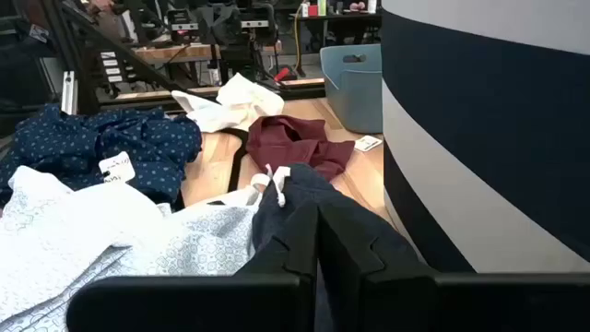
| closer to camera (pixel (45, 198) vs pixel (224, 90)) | pixel (45, 198) |
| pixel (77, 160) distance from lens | 37 centimeters |
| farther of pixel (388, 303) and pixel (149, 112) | pixel (149, 112) |
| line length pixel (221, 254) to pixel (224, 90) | 40 centimeters |
